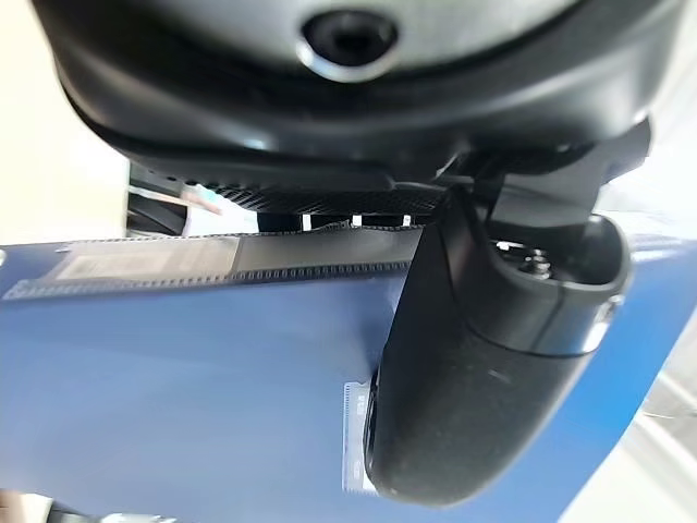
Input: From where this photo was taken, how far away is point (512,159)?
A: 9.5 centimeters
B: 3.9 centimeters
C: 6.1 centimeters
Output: C
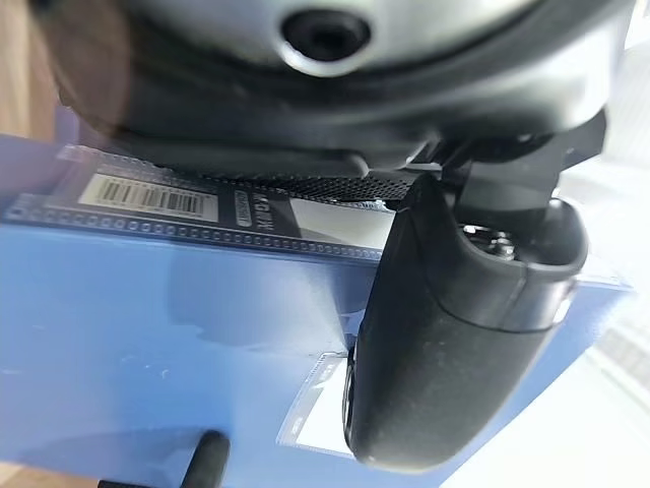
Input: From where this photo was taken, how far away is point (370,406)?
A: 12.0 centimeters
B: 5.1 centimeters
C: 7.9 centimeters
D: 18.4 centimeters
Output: C
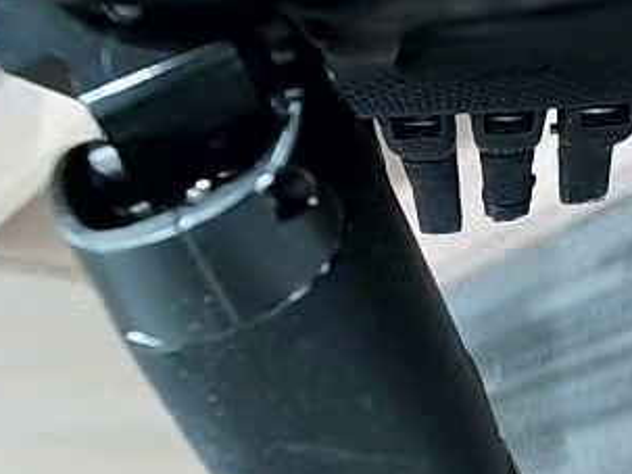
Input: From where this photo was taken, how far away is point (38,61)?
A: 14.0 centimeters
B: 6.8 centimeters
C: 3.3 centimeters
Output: B
